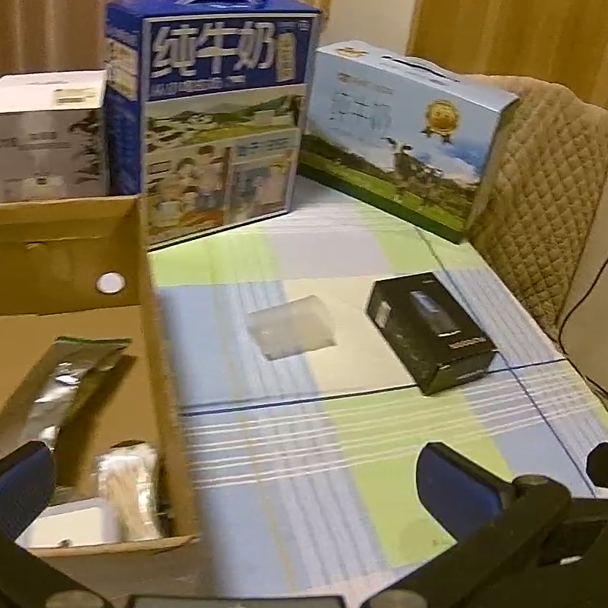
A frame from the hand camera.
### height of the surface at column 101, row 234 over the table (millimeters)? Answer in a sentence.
The surface at column 101, row 234 is 94 mm above the table.

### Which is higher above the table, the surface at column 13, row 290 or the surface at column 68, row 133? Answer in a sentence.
Of the surface at column 13, row 290 and the surface at column 68, row 133, the surface at column 68, row 133 is higher.

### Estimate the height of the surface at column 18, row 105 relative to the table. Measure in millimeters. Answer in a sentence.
Measured up from the table, the surface at column 18, row 105 is at 183 mm.

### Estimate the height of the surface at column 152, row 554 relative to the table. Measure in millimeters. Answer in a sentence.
The surface at column 152, row 554 is 125 mm above the table.

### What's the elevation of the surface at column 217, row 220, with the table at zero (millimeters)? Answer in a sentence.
Relative to the table, the height of the surface at column 217, row 220 is 18 mm.

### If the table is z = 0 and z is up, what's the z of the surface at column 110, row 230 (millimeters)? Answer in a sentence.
Relative to the table, the height of the surface at column 110, row 230 is 99 mm.

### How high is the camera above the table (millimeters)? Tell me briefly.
The camera is 374 mm above the table.

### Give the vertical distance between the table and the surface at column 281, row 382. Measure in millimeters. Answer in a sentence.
Measured up from the table, the surface at column 281, row 382 is at 0 mm.

